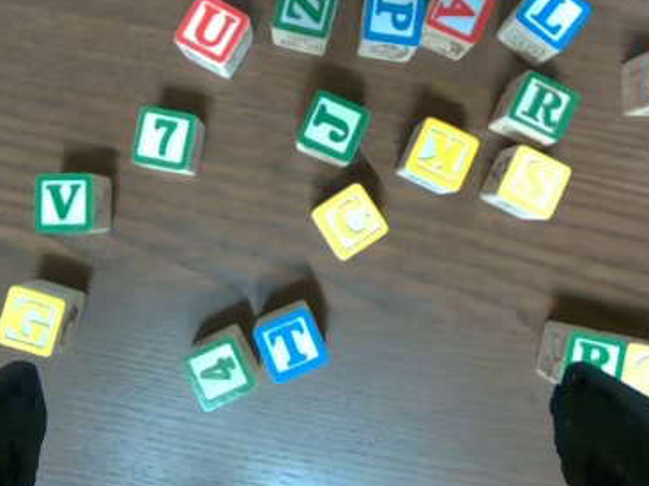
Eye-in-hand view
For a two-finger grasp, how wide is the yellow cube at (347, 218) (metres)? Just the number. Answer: 0.030
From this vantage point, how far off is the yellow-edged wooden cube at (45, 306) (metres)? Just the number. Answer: 0.291
